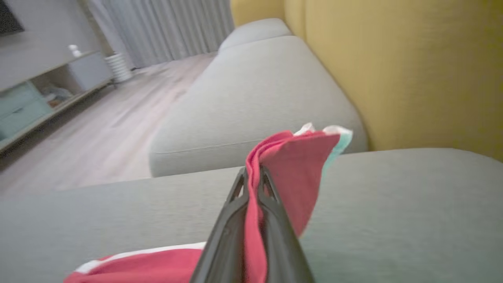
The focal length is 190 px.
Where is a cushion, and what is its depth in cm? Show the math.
Location: (266, 28)
Edges: (226, 38), (285, 25)
Size in the image = √((285 - 226)² + (38 - 25)²) = 60 px
Real size ≈ 52.3 cm
Distance from the camera = focal length × real size / size in the image = 190 × 52.3 / 60 = 165.6 cm
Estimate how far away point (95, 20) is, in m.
2.465
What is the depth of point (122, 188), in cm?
34.5
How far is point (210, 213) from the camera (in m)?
0.255
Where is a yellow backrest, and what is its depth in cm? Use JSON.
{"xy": [409, 53], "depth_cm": 31.0}
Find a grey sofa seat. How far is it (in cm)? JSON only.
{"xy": [406, 225], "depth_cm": 19.8}
